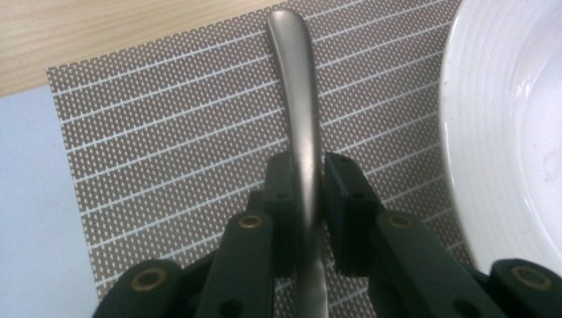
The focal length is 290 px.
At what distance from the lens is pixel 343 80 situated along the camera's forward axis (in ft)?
0.401

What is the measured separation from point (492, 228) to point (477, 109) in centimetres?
3.6

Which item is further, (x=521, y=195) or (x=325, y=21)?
(x=325, y=21)

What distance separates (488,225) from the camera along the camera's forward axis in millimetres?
78

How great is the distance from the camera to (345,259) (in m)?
0.078

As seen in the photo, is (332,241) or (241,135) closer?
(332,241)

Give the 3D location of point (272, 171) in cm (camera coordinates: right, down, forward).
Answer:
(-0.3, 0.4, 8.7)

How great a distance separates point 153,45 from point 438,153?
4.98 inches

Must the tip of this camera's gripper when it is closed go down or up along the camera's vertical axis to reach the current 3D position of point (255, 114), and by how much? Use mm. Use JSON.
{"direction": "up", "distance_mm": 25}

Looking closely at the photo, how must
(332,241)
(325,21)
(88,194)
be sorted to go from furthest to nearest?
(325,21), (88,194), (332,241)

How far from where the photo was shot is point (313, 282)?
86 mm

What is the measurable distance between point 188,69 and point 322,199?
0.077 m

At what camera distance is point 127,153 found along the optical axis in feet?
0.359

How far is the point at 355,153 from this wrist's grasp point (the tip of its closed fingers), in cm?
2.3

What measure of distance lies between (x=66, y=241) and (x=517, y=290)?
12.8 cm

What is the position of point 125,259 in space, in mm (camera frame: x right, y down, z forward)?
(-55, 35, 100)

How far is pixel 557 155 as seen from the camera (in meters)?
0.112

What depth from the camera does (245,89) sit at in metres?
0.118

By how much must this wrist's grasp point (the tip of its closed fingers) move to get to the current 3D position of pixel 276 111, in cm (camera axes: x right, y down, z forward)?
(-1.2, -2.6, 0.0)

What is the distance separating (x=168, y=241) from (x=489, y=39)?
0.130m

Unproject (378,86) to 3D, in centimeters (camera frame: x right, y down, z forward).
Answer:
(4.1, -3.1, 12.3)

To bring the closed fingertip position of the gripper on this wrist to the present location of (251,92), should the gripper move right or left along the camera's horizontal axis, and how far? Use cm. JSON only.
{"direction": "left", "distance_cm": 2.2}

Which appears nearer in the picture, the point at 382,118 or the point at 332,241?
the point at 332,241

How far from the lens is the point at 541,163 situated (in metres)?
0.110

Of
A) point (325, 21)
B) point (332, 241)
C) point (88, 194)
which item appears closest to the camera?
point (332, 241)

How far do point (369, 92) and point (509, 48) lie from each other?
4.8 cm

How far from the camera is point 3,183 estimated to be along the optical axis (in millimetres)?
104
